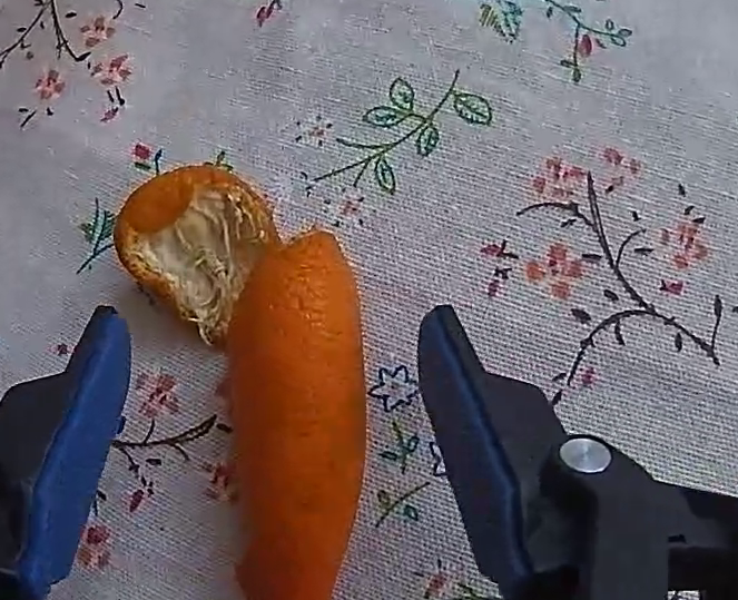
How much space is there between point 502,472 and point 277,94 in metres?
0.106

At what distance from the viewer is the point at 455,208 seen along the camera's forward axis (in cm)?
14.2

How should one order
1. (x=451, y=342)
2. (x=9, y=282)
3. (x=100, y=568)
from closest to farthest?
(x=451, y=342)
(x=100, y=568)
(x=9, y=282)

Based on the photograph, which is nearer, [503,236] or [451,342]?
[451,342]

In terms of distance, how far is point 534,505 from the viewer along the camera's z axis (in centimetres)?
8.0

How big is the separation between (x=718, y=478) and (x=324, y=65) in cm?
12.6

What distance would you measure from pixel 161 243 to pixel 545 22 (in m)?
0.102

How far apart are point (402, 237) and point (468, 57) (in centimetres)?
4.6

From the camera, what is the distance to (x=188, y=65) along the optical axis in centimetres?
16.0

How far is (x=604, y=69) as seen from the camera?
14.5cm

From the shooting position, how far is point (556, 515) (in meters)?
0.080

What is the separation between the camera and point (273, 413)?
0.377 ft

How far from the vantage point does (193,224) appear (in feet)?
0.440

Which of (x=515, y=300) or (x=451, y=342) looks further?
(x=515, y=300)

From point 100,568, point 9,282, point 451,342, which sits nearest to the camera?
point 451,342

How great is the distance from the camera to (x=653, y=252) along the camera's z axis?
0.438 ft

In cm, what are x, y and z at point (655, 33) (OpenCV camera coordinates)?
(7.1, -6.0, 14.6)

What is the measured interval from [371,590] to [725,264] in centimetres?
9.5

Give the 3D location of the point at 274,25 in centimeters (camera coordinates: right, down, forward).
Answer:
(-2.3, -6.8, 16.0)

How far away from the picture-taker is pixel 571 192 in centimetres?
13.9

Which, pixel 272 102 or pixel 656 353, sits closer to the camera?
pixel 656 353

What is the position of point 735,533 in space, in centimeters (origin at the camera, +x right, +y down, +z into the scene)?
(4.7, 3.2, 7.6)

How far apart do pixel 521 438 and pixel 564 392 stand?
44mm
